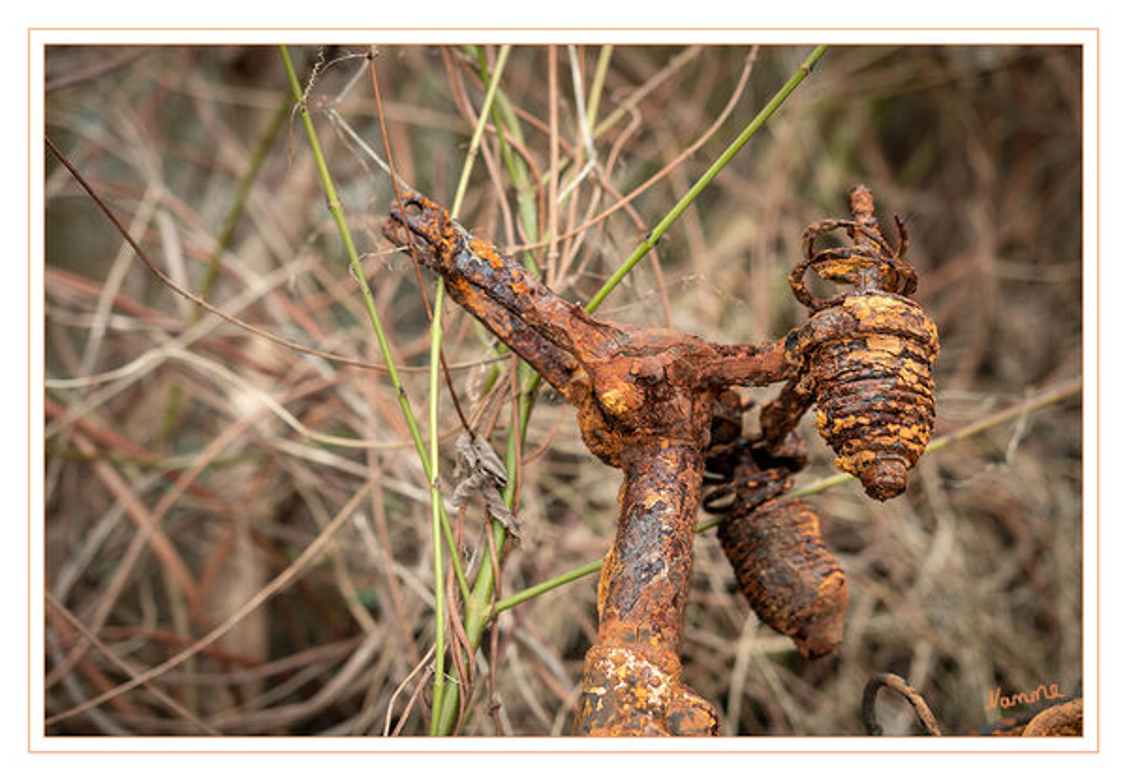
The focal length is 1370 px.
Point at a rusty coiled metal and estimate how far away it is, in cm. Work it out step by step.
Position in the image: (866, 352)
Edge pixels: (851, 194), (885, 498)
Apparent span = √((885 − 851)² + (498 − 194)²) = 306 px
Actual span ≈ 8.0 cm
Depth = focal length × actual span / apparent span = 1370 × 8.0 / 306 = 35.8 cm
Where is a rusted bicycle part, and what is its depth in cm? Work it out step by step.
Position in the image: (626, 434)
Edge pixels: (416, 194), (709, 731)
Apparent span = √((709 − 416)² + (731 − 194)²) = 612 px
Actual span ≈ 17.1 cm
Depth = focal length × actual span / apparent span = 1370 × 17.1 / 612 = 38.3 cm
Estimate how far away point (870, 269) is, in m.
0.38
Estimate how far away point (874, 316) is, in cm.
35.9
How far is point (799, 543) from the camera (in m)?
0.41
